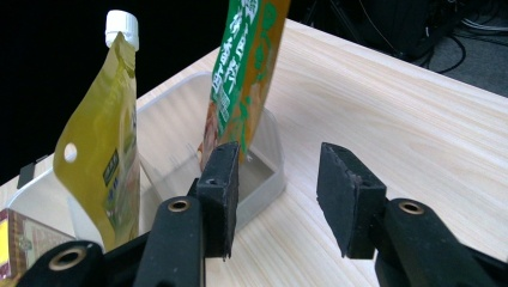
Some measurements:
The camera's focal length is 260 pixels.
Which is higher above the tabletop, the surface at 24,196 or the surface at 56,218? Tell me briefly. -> The one that's higher is the surface at 24,196.
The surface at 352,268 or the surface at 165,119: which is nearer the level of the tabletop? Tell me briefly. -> Of the surface at 352,268 and the surface at 165,119, the surface at 352,268 is lower.
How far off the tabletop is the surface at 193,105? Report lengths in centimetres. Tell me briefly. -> The surface at 193,105 is 6.3cm above the tabletop.
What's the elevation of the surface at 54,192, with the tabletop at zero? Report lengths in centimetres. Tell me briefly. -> The surface at 54,192 is 7.0cm above the tabletop.
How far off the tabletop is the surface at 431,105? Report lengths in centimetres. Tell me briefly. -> Relative to the tabletop, the height of the surface at 431,105 is 0.0cm.
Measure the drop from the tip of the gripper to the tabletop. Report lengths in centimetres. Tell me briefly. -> The fingertips are 15.7cm off the tabletop.
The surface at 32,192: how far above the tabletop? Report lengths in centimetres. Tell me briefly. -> Relative to the tabletop, the height of the surface at 32,192 is 8.4cm.
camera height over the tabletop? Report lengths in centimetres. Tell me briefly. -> The camera is 24.8cm above the tabletop.
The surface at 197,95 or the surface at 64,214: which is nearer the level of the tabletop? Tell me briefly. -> Of the surface at 197,95 and the surface at 64,214, the surface at 64,214 is lower.
